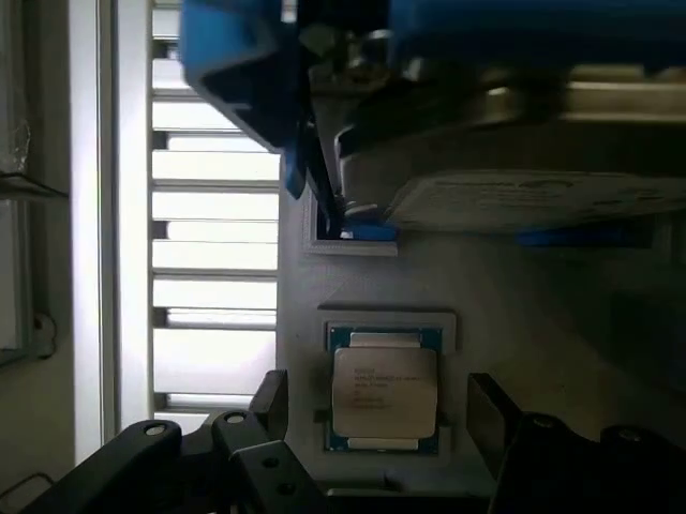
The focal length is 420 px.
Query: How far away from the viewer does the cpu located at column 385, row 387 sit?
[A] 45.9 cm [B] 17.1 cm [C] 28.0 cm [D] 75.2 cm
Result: B
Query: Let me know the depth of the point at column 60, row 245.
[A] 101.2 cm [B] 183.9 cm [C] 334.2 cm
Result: A
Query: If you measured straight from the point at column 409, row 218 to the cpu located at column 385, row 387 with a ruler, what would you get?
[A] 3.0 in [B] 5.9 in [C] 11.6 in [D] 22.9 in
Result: A
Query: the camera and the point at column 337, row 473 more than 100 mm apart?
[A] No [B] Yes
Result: B
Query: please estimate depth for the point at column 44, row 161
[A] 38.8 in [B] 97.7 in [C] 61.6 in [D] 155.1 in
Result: A
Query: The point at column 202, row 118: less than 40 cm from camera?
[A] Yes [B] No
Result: A
